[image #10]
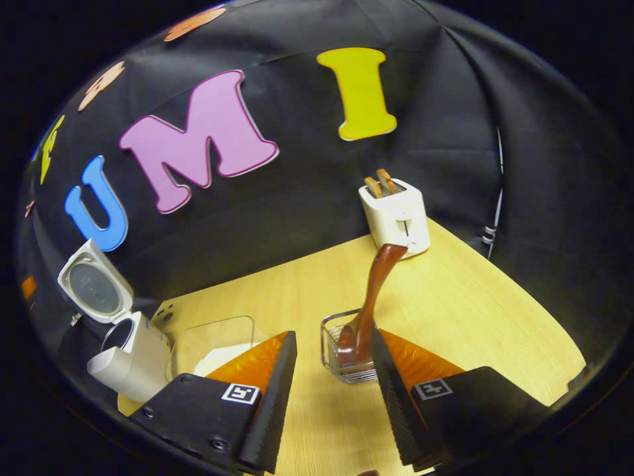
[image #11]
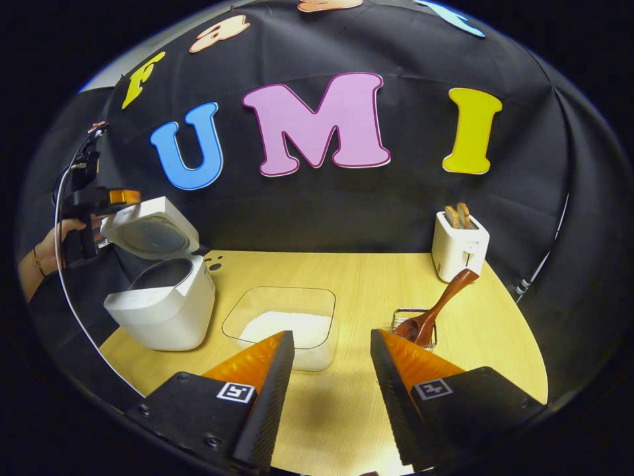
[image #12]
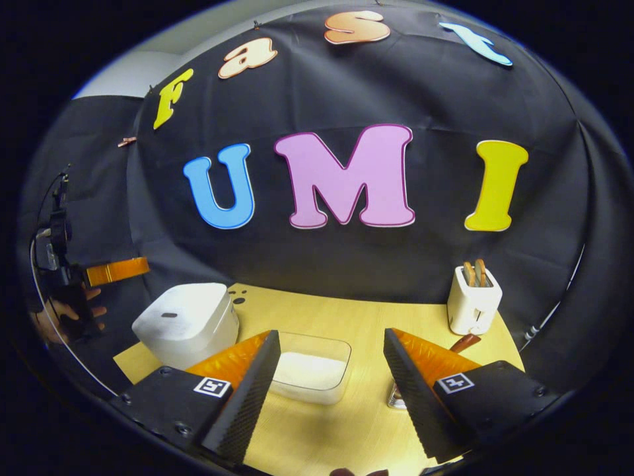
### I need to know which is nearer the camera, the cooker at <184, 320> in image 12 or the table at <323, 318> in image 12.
the cooker

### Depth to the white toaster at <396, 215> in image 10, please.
0.413 meters

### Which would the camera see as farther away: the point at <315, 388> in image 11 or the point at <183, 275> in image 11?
the point at <183, 275> in image 11

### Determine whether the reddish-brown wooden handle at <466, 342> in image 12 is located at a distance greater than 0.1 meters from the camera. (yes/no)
yes

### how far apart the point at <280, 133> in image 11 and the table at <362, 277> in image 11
0.512 meters

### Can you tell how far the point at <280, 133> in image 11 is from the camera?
0.484 meters

